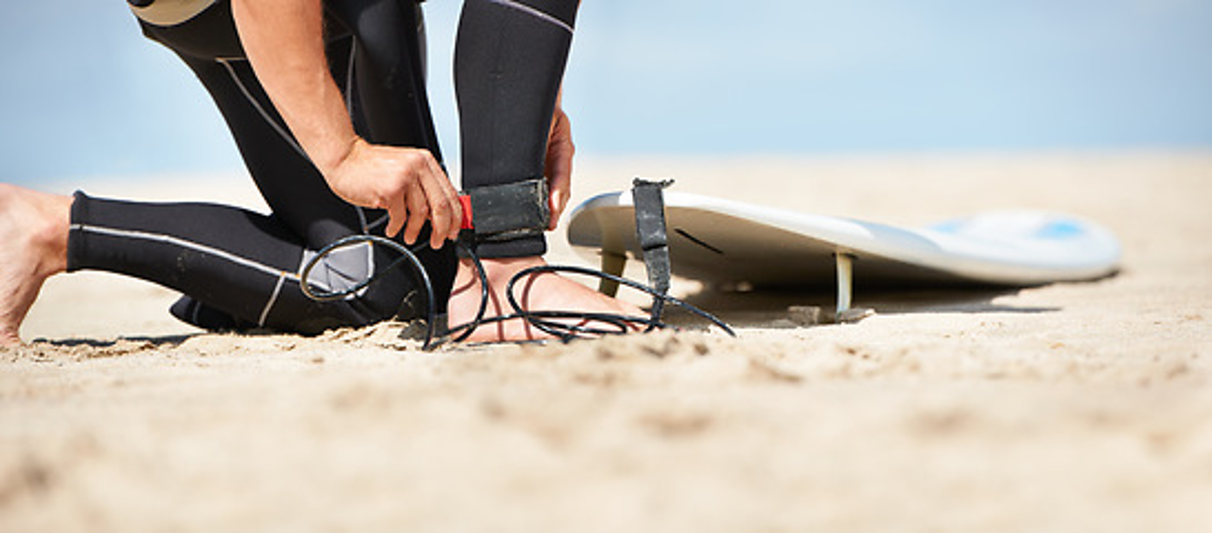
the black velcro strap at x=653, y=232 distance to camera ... 1.25m
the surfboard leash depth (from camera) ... 1.17m
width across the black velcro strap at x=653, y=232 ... 0.03m
